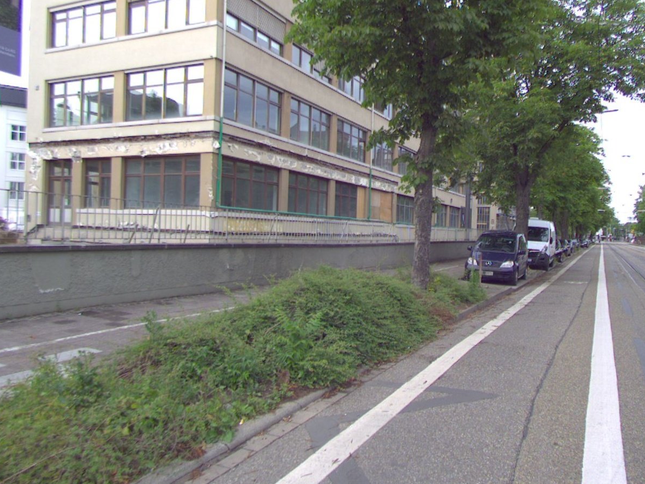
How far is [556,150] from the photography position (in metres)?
26.0

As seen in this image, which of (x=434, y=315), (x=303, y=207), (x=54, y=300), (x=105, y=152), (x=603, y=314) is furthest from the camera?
(x=303, y=207)

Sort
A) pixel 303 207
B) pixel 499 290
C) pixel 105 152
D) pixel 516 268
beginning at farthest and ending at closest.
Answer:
pixel 303 207
pixel 105 152
pixel 516 268
pixel 499 290

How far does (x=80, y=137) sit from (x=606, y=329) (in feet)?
90.2

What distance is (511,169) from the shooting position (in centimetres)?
2310

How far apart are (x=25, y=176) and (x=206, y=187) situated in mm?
12809

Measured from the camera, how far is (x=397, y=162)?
11.3 meters

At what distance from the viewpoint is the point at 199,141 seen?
2511 cm

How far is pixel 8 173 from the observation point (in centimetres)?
7962

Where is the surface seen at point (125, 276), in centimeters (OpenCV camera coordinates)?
(-330, 54, 929)

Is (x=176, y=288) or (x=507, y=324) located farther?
(x=176, y=288)

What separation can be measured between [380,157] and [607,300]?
3145 cm

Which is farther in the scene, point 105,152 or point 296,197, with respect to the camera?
point 296,197

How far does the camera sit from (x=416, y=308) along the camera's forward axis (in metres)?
8.21

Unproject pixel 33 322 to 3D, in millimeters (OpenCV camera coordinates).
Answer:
(-3862, 1031, 7515)

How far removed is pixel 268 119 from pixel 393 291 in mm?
27798

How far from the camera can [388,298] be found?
306 inches

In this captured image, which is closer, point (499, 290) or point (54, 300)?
point (54, 300)

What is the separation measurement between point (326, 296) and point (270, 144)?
23126 millimetres

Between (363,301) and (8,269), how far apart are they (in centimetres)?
484

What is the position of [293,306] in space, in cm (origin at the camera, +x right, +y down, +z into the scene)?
(-34, 74, 647)

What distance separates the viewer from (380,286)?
26.4ft

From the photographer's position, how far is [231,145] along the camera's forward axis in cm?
2593
